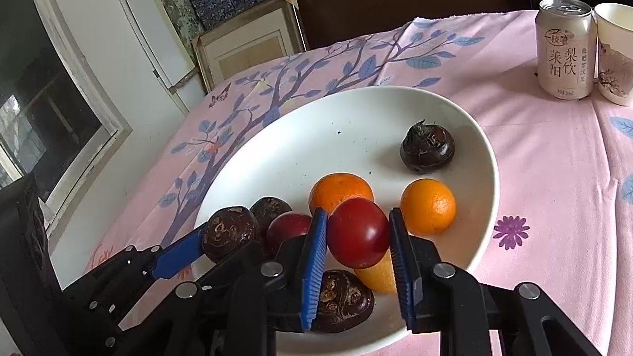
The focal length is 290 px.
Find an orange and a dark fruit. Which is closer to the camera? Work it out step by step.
Orange: at (427, 201), depth ~ 16.6 cm
Dark fruit: at (427, 147), depth ~ 21.0 cm
Compare the depths: 16.6 < 21.0
Answer: orange
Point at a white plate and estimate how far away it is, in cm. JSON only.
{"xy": [353, 130], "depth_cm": 29.8}
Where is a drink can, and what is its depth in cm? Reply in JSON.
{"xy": [564, 21], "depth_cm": 18.2}
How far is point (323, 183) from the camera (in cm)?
19.5
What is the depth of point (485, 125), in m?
0.24
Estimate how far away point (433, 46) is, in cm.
38.0
